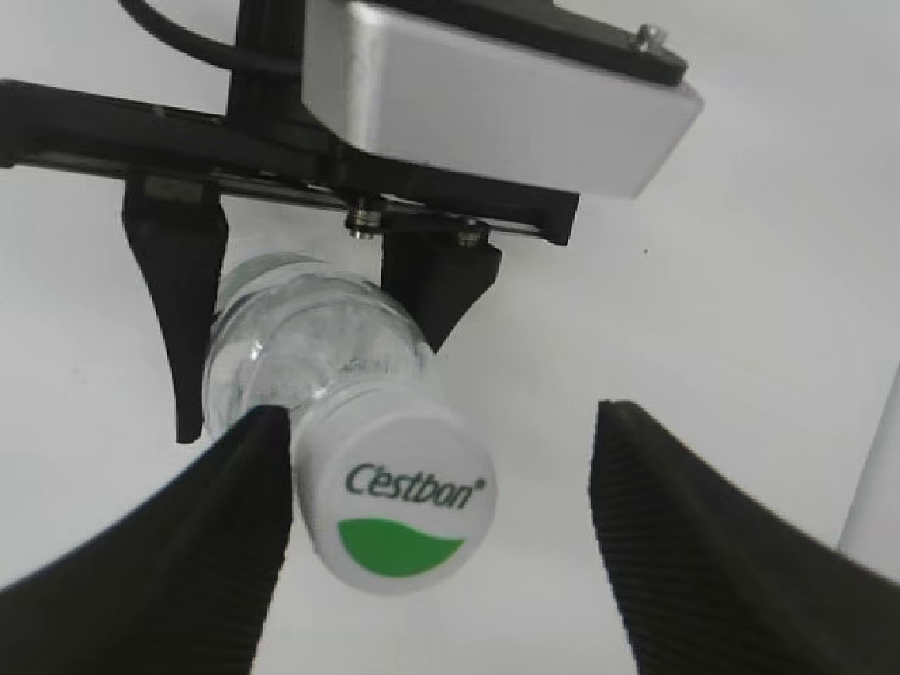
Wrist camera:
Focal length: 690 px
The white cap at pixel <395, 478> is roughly 3.8cm across.
